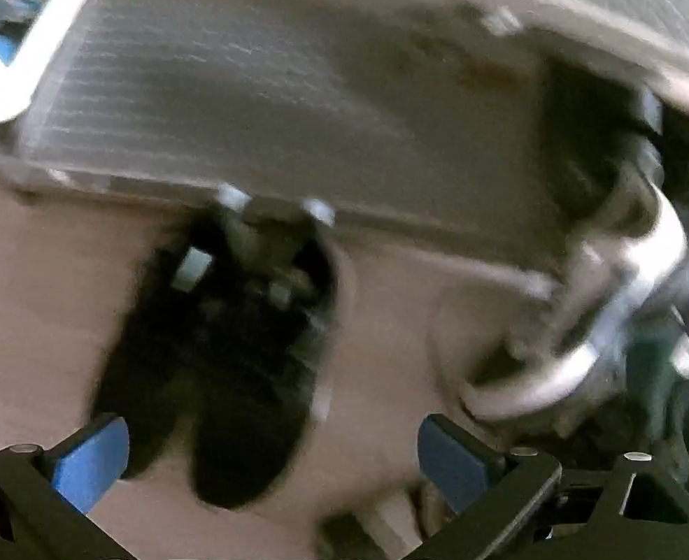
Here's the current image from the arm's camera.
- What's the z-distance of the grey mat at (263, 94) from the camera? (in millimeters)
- 480 millimeters.
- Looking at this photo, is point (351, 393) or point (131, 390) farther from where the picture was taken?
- Point (351, 393).
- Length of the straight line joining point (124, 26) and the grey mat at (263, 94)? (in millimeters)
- 194 millimeters.
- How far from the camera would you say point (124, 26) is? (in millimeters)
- 492 millimeters.
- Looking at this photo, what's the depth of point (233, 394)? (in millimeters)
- 378 millimeters.
